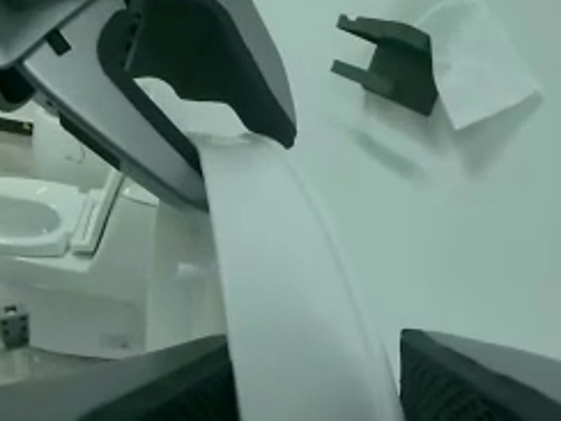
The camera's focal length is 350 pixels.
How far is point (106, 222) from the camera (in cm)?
73.1
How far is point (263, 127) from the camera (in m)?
0.162
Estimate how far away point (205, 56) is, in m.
0.164
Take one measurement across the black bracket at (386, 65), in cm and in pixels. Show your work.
Real size ≈ 9.4 cm
Edges: (377, 93), (401, 21)
Apparent size = sqrt((401 - 377)^2 + (93 - 21)^2) = 76 px
